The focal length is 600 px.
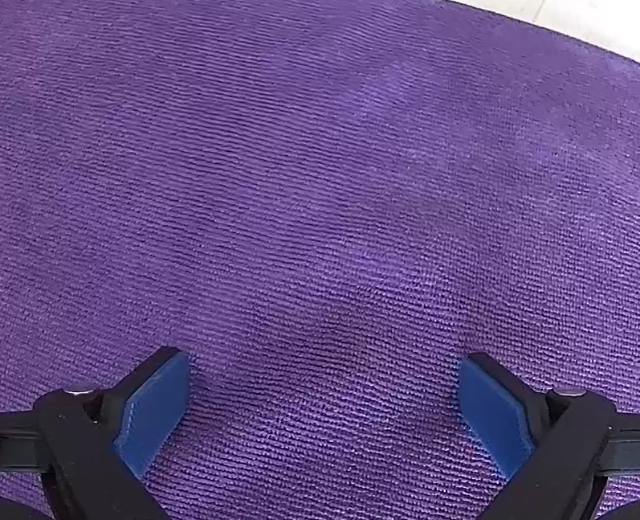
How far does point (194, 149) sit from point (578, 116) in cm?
13.5

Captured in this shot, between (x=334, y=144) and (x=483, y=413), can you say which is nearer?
(x=483, y=413)

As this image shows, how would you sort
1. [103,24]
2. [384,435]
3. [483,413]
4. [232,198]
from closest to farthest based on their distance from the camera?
[483,413], [384,435], [232,198], [103,24]

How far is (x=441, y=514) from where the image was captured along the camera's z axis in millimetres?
151

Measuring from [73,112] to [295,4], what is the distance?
0.092 metres

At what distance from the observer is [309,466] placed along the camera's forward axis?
155mm

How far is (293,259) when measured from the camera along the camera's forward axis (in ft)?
0.578

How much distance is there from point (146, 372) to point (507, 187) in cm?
12.7

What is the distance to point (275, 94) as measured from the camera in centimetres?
19.7

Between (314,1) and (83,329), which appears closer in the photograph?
(83,329)

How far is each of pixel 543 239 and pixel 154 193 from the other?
0.123 metres

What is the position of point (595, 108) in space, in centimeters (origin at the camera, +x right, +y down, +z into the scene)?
(10.2, -5.5, 20.1)

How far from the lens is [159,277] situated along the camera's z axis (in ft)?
0.567

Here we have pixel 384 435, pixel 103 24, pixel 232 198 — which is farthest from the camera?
pixel 103 24

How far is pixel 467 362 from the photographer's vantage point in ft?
0.435

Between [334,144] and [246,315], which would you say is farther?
[334,144]

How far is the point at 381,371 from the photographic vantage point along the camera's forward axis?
16.5cm

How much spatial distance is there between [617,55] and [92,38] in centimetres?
20.7

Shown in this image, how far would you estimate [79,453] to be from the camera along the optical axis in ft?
0.248

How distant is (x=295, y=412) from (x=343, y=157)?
80 millimetres

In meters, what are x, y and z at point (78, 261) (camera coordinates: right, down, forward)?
(-0.074, 0.001, 0.174)

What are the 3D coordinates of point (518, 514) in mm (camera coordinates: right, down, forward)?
(23, 30, 63)

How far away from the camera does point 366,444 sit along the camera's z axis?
158 mm
